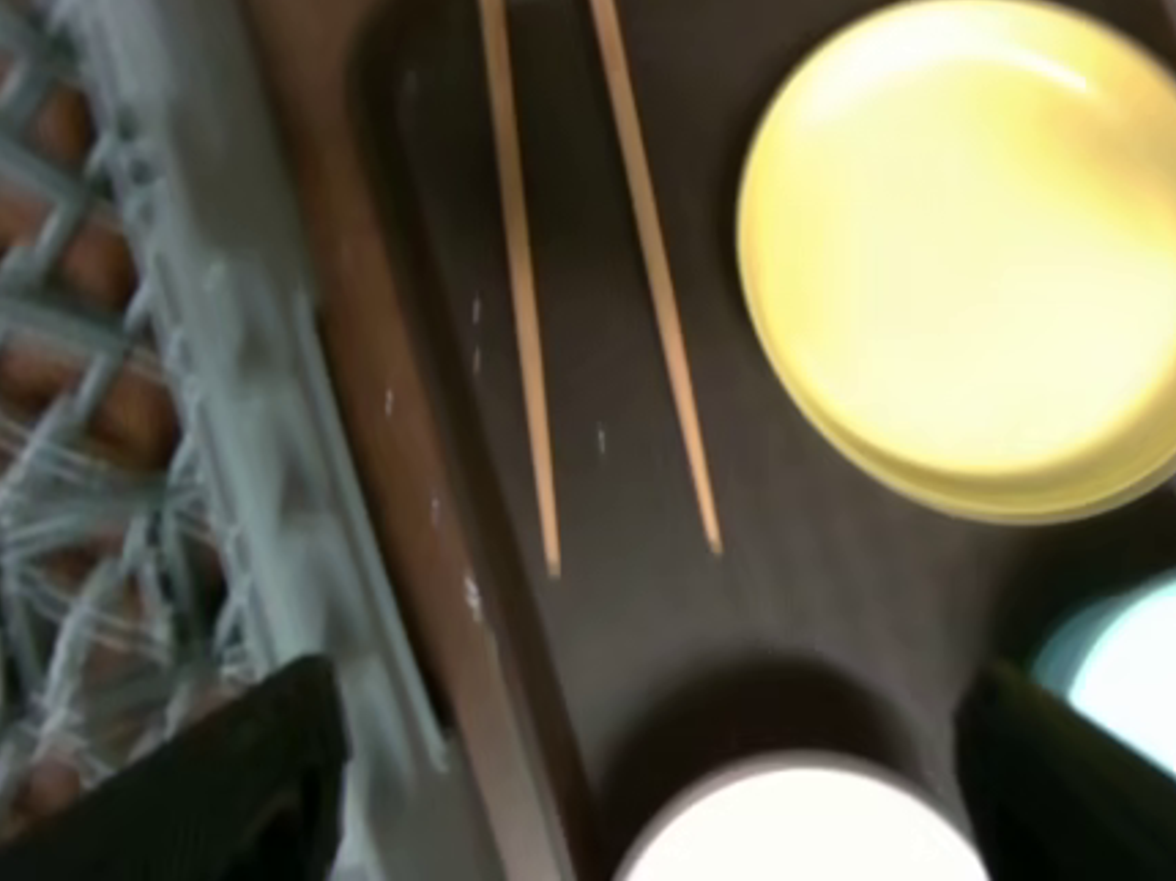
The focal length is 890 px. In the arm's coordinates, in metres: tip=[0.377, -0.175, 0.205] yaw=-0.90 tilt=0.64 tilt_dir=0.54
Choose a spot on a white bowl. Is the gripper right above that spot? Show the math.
White bowl: pixel (799, 833)
Going straight down, the gripper lands at: (593, 599)
Error right in the image ≈ 0.067 m
Error up in the image ≈ -0.073 m
Image right, in the arm's axes = (cos(yaw), sin(yaw)) = (cos(-0.90), sin(-0.90)) = (0.622, -0.783)
Image up, in the arm's axes = (-sin(yaw), cos(yaw)) = (0.783, 0.622)
Move = error right × image right + error up × image up = 0.067 × (0.622, -0.783) + (-0.073) × (0.783, 0.622) = (-0.015, -0.098) m
Goal = tip + move = (0.377, -0.175) + (-0.015, -0.098) = (0.362, -0.273) m
Length of the move = √((-0.015)² + (-0.098)²) = 0.099 m
Lined up (within 0.02 m)? 0.099 ≥ 0.02, so no
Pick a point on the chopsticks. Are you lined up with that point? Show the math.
Chopsticks: pixel (641, 192)
Going straight down, the gripper lands at: (593, 599)
Error right in the image ≈ 0.014 m
Error up in the image ≈ 0.141 m
Image right, in the arm's axes = (cos(yaw), sin(yaw)) = (cos(-0.90), sin(-0.90)) = (0.622, -0.783)
Image up, in the arm's axes = (-sin(yaw), cos(yaw)) = (0.783, 0.622)
Move = error right × image right + error up × image up = 0.014 × (0.622, -0.783) + 0.141 × (0.783, 0.622) = (0.119, 0.077) m
Goal = tip + move = (0.377, -0.175) + (0.119, 0.077) = (0.496, -0.098) m
Length of the move = √(0.119² + 0.077²) = 0.142 m
Lined up (within 0.02 m)? 0.142 ≥ 0.02, so no
